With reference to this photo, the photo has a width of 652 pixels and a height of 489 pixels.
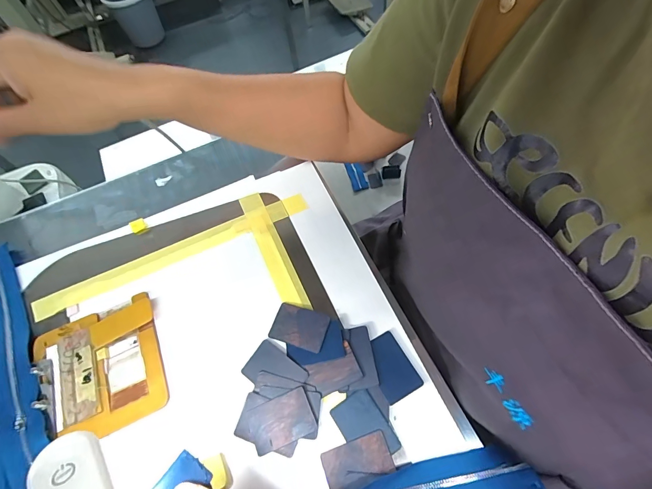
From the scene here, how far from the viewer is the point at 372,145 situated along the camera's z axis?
1.224 ft

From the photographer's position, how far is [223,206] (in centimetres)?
39.1

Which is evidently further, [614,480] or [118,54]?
[118,54]

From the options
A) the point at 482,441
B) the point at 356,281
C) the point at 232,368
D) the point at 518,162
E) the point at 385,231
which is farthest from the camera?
the point at 385,231

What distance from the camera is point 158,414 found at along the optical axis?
29.2 centimetres

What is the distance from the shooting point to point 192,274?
0.35 m

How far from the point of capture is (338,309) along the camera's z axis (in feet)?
1.07

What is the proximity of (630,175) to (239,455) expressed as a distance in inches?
12.09

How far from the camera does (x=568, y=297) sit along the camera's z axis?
0.586ft

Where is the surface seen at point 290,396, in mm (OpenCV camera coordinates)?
(-29, 125, 284)

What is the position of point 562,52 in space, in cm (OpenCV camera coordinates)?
(11.6, -9.4, 16.8)

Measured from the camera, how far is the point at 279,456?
270 millimetres

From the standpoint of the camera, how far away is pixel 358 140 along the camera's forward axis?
1.207ft

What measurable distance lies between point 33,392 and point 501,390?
372 mm

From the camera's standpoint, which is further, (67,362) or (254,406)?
(67,362)

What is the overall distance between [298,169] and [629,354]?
13.12 inches

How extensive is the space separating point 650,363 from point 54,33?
300.2 cm

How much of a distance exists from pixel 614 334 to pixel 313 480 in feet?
0.73

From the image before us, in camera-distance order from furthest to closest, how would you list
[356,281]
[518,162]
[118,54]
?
[118,54], [356,281], [518,162]

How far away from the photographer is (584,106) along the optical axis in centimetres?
16.6

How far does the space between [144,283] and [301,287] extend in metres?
0.16

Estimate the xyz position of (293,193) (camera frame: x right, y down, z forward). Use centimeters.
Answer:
(-3.7, -5.9, 39.4)

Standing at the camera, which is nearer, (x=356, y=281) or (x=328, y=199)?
(x=356, y=281)
